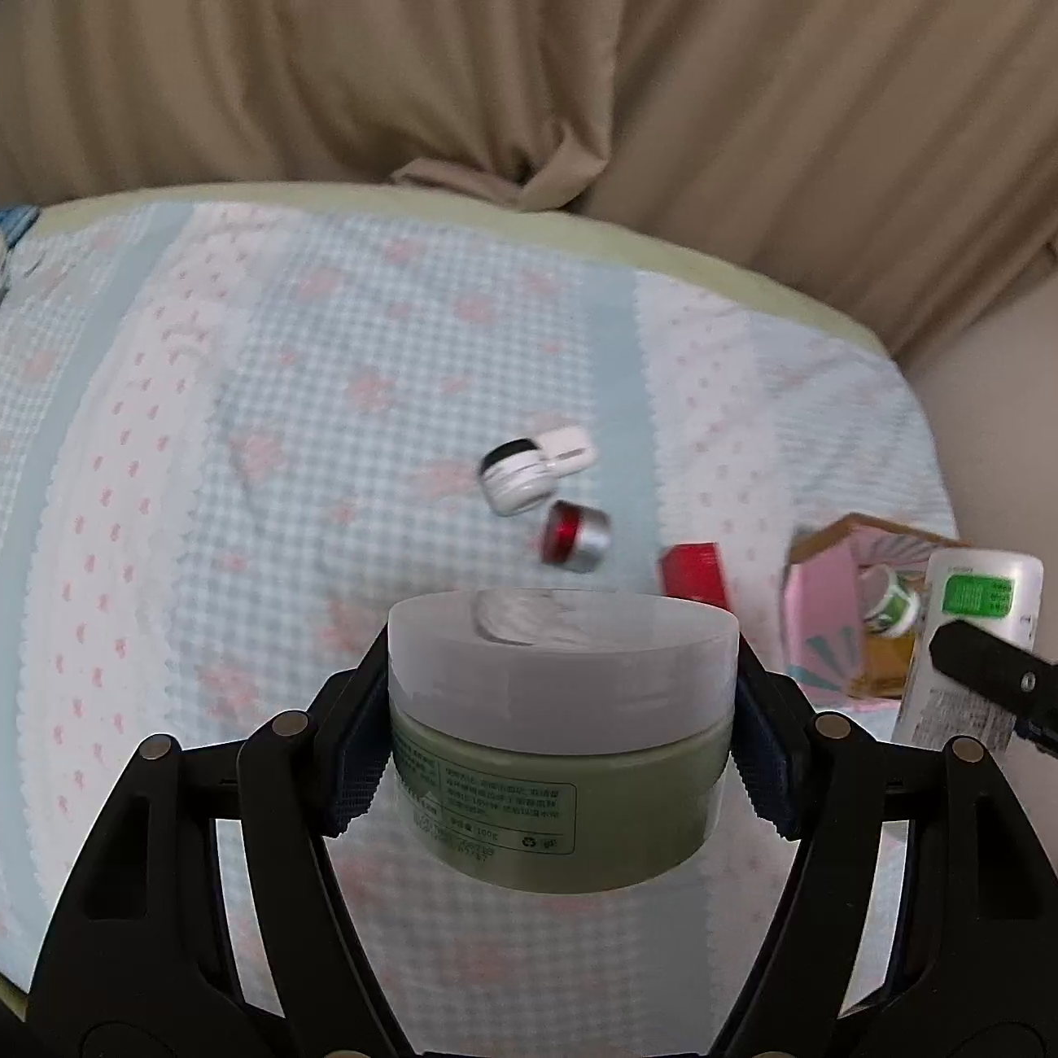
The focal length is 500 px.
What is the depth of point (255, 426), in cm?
36.4
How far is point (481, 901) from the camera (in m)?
0.272
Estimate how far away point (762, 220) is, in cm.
66.5
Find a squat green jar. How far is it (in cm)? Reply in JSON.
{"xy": [559, 773], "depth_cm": 6.9}
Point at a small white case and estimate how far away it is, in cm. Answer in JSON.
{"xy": [567, 451], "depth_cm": 43.8}
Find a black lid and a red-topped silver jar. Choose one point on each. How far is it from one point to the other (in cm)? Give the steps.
Black lid: pixel (509, 450), depth ≈ 38.3 cm
Red-topped silver jar: pixel (575, 536), depth ≈ 38.3 cm
Gap across the image ≈ 8.3 cm
Depth gap = 38.3 − 38.3 = 0.0 cm
Straight-line distance = √(gap across the image² + depth gap²) = √(8.3² + 0.0²) = 8.3 cm
